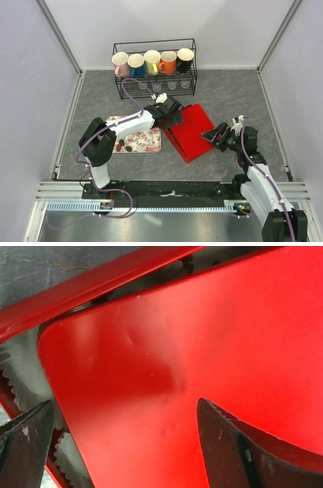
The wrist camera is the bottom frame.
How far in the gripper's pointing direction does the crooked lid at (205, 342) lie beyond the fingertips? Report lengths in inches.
That'd be 1.0 in.
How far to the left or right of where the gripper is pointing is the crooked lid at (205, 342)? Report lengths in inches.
1.6 in right to line up with the crooked lid at (205, 342).
